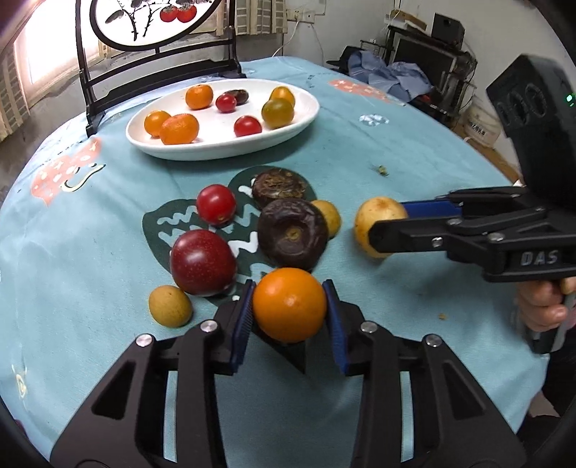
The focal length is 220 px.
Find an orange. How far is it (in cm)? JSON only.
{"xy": [288, 299], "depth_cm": 9.2}
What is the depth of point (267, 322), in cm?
9.4
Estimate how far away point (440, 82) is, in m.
0.835
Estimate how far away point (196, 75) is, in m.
0.382
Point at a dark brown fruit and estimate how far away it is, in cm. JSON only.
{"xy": [292, 229], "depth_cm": 13.0}
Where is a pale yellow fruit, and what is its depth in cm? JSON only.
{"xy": [169, 302], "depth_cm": 10.3}
